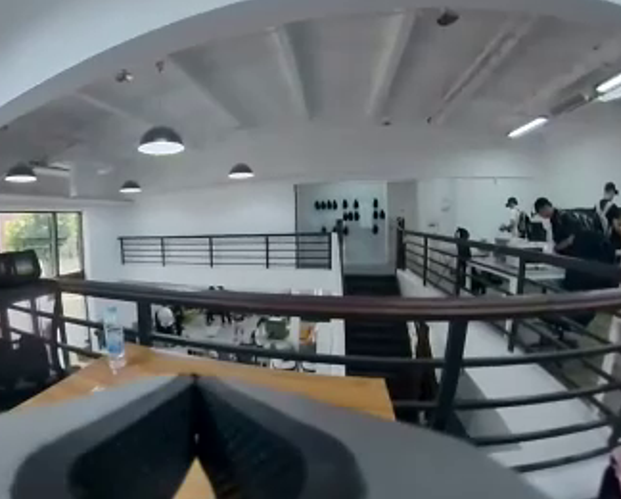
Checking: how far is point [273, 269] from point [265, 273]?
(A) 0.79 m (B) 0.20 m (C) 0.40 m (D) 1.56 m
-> B
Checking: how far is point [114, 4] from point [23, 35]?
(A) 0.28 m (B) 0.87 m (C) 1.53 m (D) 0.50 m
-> B
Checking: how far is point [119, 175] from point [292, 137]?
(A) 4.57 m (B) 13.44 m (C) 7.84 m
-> A
